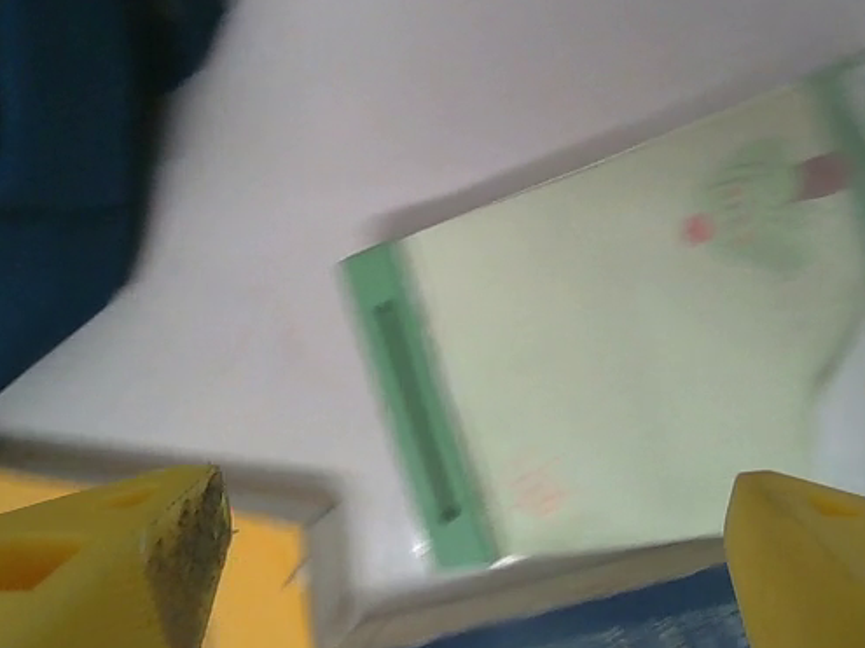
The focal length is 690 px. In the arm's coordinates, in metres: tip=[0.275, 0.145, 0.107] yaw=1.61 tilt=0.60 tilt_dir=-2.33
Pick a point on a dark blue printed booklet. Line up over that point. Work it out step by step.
Dark blue printed booklet: pixel (664, 631)
Spot straight below the gripper: (617, 381)
Gap right in the picture ~ 0.012 m
Gap up in the picture ~ -0.062 m
Picture right, in the arm's axes = (cos(yaw), sin(yaw)) = (cos(1.61), sin(1.61)) = (-0.039, 0.999)
Picture up, in the arm's axes = (-sin(yaw), cos(yaw)) = (-0.999, -0.039)
Move = gap right * picture right + gap up * picture up = 0.012 * (-0.039, 0.999) + (-0.062) * (-0.999, -0.039) = (0.061, 0.014) m
Target = tip + move = (0.275, 0.145) + (0.061, 0.014) = (0.336, 0.159) m
Distance to move = sqrt(0.061**2 + 0.014**2) = 0.063 m
Lined up before the move (within 0.02 m)? 0.063 >= 0.02, so no
